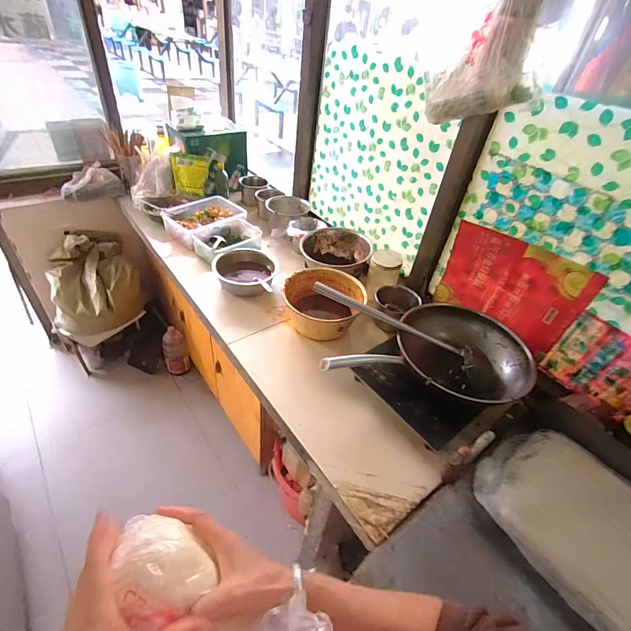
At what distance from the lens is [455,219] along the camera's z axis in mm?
1045

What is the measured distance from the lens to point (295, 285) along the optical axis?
111.8 cm

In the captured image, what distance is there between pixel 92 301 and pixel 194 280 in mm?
592

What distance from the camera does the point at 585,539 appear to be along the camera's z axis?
2.187 ft

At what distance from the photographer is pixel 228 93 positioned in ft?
6.093

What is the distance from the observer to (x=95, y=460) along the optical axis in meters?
1.601

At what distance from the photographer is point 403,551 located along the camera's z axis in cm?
66.3

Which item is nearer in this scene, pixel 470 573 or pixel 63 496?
pixel 470 573

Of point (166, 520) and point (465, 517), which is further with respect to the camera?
point (465, 517)

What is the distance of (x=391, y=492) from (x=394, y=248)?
2.681 ft

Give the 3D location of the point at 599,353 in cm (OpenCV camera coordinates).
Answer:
(69.5, 9.4, 86.6)

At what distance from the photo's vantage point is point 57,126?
1575 millimetres

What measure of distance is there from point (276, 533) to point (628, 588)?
111.1 cm

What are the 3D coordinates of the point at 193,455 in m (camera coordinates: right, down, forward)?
(-0.565, 0.648, 1.639)

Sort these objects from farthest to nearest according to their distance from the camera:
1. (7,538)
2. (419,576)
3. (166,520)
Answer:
(7,538)
(419,576)
(166,520)

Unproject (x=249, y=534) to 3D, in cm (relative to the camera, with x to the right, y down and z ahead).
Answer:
(-25.7, 86.1, 139.1)

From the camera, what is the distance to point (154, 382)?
187.0cm

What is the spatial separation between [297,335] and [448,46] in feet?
2.810

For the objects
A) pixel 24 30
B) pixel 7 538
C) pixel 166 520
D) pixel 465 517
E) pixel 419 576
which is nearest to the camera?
pixel 166 520

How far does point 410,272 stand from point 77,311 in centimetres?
144.9

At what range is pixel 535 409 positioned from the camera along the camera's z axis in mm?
908

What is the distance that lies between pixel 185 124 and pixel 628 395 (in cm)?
182.5

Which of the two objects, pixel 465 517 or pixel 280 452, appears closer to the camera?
pixel 465 517
